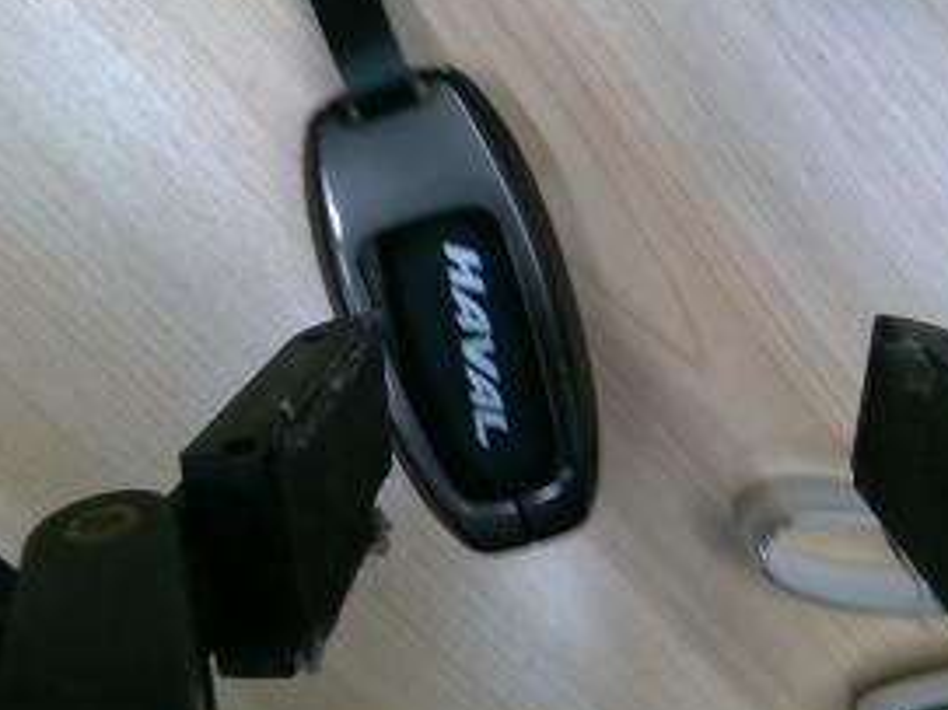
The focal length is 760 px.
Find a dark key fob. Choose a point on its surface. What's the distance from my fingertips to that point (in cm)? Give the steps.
Where the fingertips would meet: at (622, 383), depth ≈ 11.2 cm
Dark key fob: at (442, 257), depth ≈ 12.9 cm
Forward = object depth - fingertip depth = 12.9 - 11.2 = 1.7 cm
Right of the fingertips ≈ -2.9 cm
Down from the fingertips ≈ -2.0 cm
Straight-line distance = sqrt(forward^2 + right^2 + down^2) = sqrt(1.7^2 + (-2.9)^2 + (-2.0)^2) = 3.9 cm
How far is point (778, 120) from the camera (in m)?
0.143
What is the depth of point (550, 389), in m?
0.137
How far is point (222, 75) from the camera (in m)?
0.137
